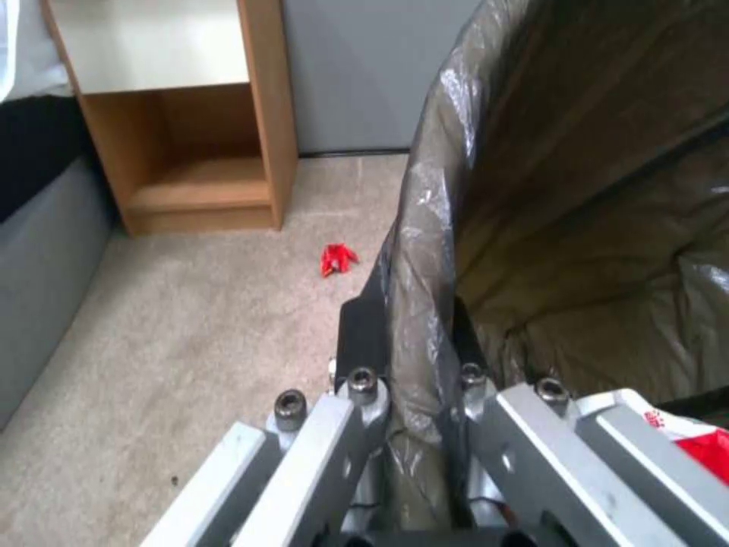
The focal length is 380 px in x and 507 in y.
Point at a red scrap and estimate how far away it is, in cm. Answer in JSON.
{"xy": [336, 259], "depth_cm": 85.4}
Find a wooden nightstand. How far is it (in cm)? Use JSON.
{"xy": [175, 113], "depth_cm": 115.1}
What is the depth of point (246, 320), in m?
0.77
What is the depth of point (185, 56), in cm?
76.7
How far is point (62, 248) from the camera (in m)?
0.76
